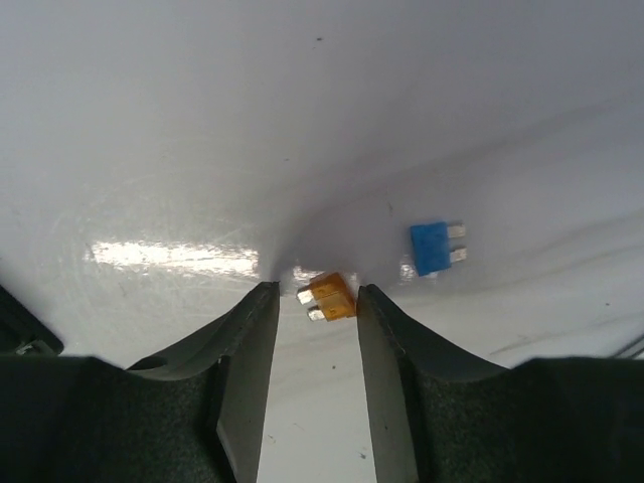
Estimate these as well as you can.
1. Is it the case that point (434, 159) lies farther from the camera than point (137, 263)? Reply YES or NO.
NO
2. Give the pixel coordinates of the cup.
Not in view
